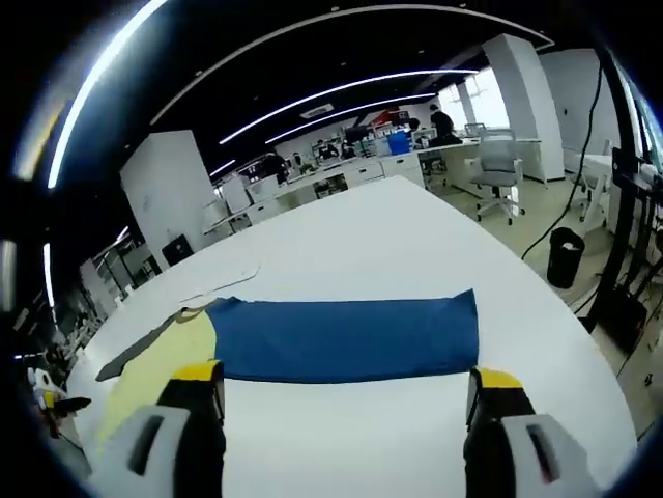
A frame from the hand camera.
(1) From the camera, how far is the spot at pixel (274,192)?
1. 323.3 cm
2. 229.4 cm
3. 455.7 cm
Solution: 2
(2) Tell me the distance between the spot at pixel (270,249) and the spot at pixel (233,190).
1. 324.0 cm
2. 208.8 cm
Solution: 2
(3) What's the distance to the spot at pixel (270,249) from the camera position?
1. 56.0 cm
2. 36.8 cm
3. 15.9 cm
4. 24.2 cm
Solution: 1
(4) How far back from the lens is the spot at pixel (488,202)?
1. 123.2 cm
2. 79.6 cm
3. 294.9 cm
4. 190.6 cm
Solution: 4
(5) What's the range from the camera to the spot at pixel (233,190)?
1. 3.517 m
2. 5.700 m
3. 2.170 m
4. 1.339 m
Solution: 3
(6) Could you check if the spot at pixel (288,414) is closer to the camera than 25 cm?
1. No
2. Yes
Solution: 2
